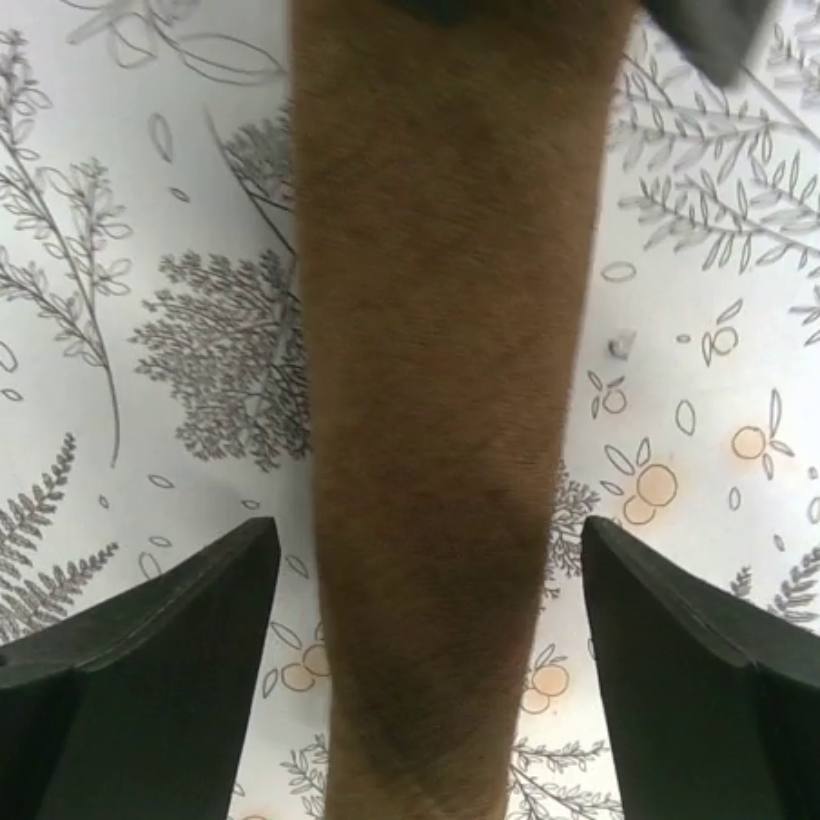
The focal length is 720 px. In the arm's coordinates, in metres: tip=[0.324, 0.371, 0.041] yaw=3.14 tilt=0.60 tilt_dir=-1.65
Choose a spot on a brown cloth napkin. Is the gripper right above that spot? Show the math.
Brown cloth napkin: pixel (447, 155)
Going straight down, the gripper lands at: (427, 535)
Error right in the image ≈ 0.003 m
Error up in the image ≈ 0.073 m
Image right, in the arm's axes = (cos(yaw), sin(yaw)) = (cos(3.14), sin(3.14)) = (-1.000, 0.002)
Image up, in the arm's axes = (-sin(yaw), cos(yaw)) = (-0.002, -1.000)
Move = error right * image right + error up * image up = 0.003 * (-1.000, 0.002) + 0.073 * (-0.002, -1.000) = (-0.003, -0.073) m
Goal = tip + move = (0.324, 0.371) + (-0.003, -0.073) = (0.321, 0.298) m
Distance to move = sqrt((-0.003)^2 + (-0.073)^2) = 0.073 m
Lined up (within 0.02 m)? 0.073 >= 0.02, so no
